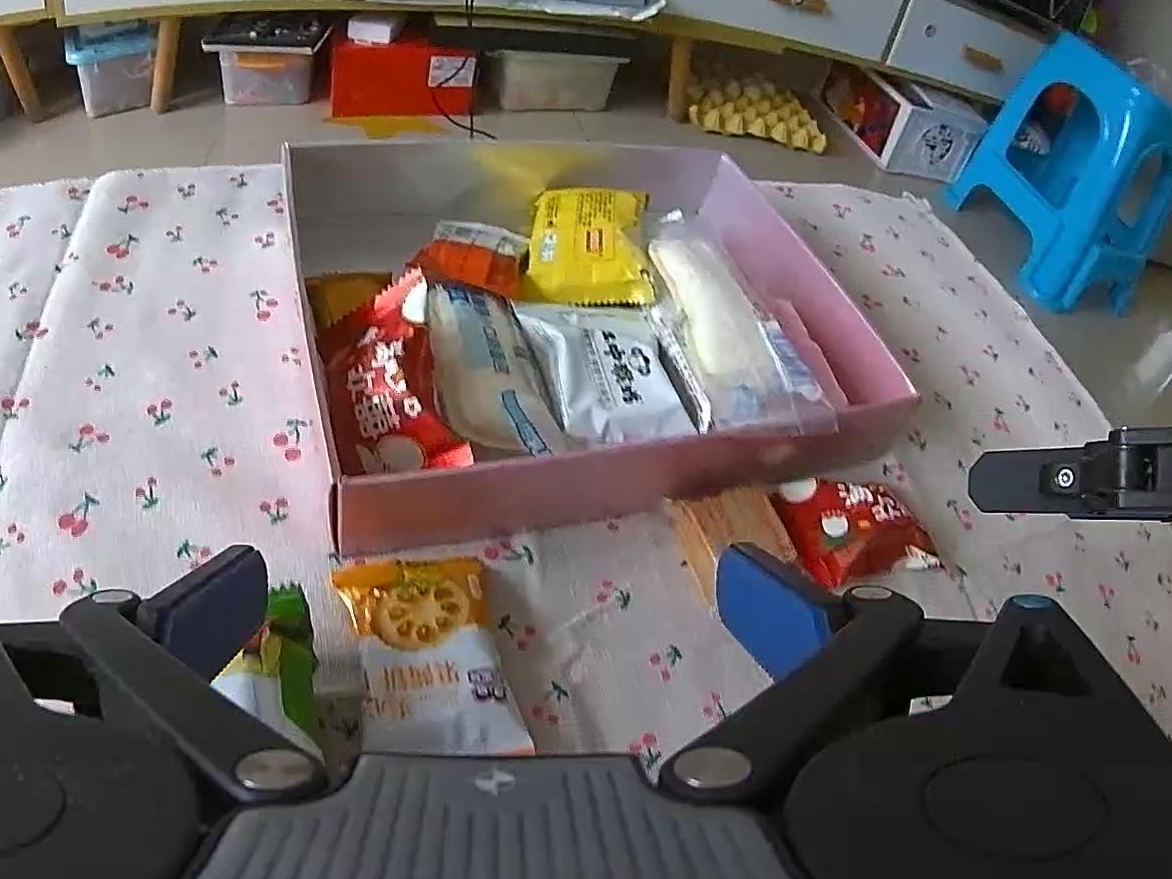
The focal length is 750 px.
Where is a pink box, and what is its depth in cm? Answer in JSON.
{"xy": [361, 203], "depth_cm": 36.2}
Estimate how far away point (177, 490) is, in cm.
25.0
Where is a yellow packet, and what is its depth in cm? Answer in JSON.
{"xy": [584, 251], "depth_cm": 33.5}
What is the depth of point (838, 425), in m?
0.276
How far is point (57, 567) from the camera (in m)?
0.220
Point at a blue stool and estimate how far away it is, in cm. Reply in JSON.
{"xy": [1104, 144], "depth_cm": 89.5}
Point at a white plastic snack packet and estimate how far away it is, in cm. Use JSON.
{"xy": [610, 391], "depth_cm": 28.9}
